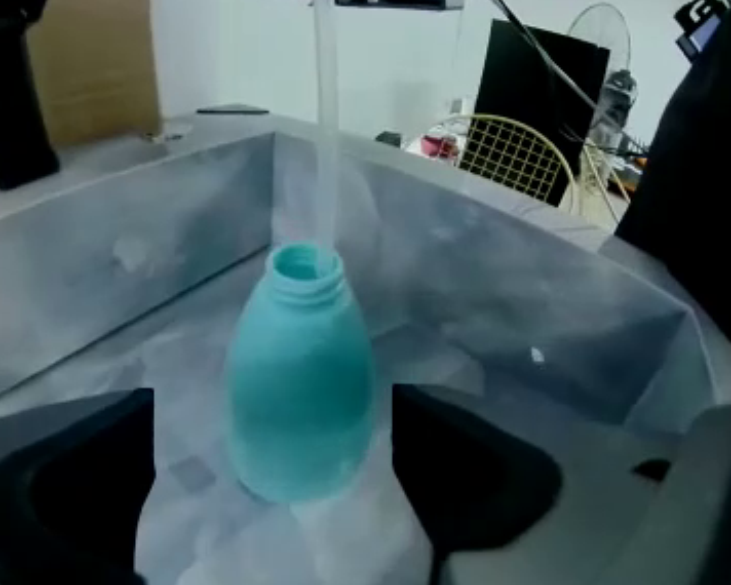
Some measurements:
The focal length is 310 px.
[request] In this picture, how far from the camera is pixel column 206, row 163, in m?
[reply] 0.206
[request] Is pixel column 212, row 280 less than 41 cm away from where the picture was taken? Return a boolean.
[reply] True
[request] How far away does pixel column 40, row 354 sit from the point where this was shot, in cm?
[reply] 15.1
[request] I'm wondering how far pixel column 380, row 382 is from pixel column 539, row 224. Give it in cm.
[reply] 15.8
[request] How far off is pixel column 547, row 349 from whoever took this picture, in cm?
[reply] 24.0
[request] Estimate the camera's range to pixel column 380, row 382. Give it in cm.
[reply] 24.7
